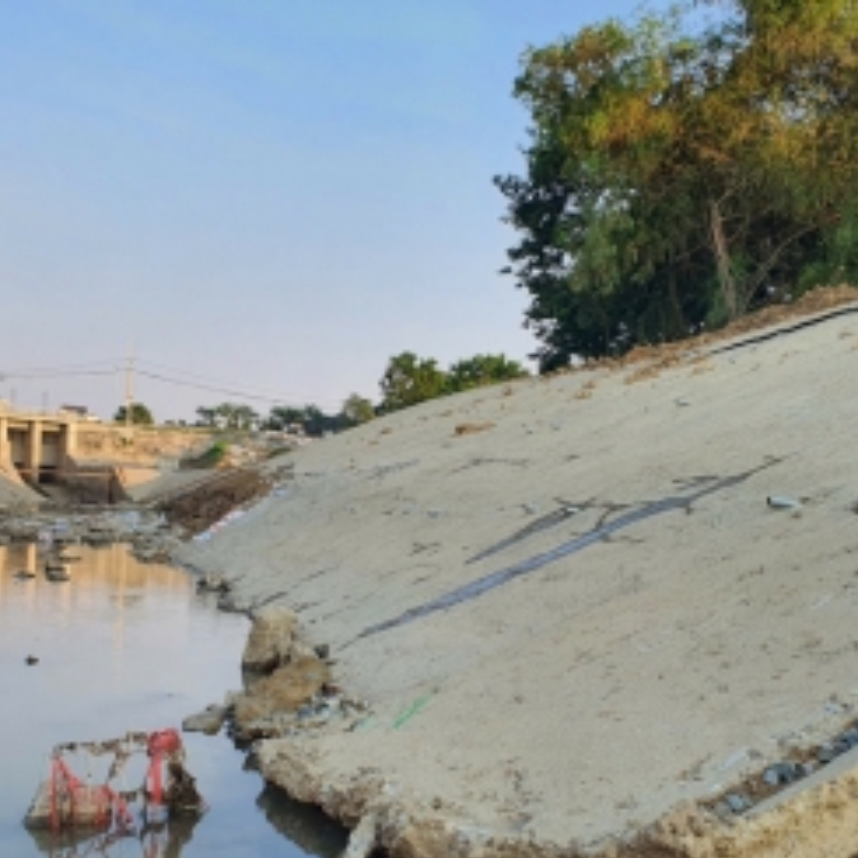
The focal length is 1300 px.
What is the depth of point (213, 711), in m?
7.191
